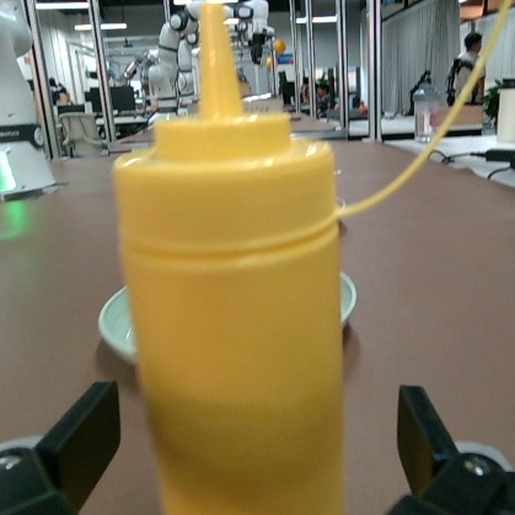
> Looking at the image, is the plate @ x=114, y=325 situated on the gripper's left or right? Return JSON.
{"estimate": "left"}
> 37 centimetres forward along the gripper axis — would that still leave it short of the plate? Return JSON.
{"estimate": false}
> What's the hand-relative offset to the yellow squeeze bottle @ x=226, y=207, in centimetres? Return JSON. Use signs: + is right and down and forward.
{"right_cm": -0.5, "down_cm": -6.9, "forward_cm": -4.6}
